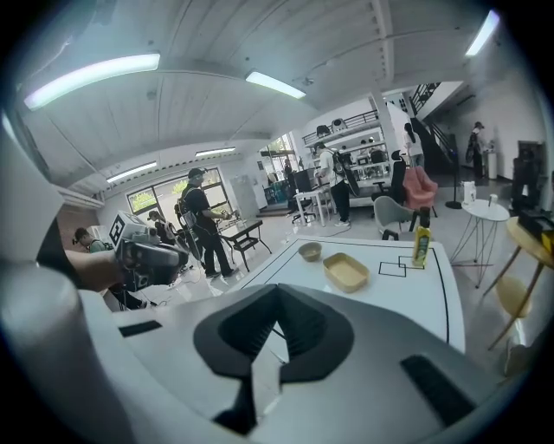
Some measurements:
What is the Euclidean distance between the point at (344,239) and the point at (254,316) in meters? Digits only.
0.69

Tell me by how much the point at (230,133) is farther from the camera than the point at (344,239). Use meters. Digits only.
2.39

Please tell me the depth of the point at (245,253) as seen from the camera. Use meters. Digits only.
2.60

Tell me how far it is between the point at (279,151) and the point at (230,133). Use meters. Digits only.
2.24

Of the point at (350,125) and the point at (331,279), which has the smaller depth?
point at (331,279)

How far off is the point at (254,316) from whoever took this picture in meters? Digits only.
0.07

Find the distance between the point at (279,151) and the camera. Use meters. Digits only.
4.78

